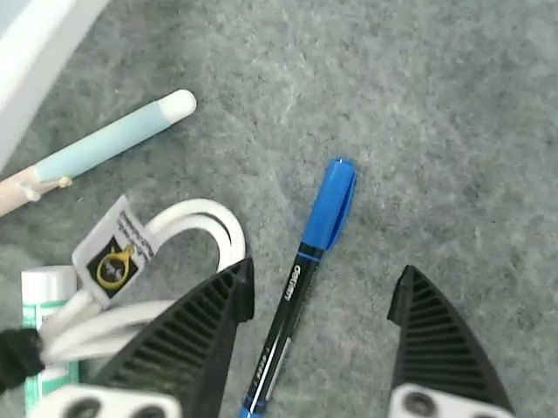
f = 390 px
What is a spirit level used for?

It is used to check whether a surface is perfectly horizontal or vertical.

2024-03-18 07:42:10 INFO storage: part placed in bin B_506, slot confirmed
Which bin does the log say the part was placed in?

B_506

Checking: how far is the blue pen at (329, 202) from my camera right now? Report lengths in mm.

174

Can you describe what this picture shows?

Open black gripper fingers reach over a mottled grey surface with a blue-capped pen, a light blue and pink stick with a white tip, a looped white cable with a tag, and a white and green tube.

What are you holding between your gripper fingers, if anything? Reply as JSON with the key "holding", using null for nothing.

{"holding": null}

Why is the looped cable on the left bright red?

It isn't red; it's white.

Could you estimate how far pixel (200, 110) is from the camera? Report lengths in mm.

180

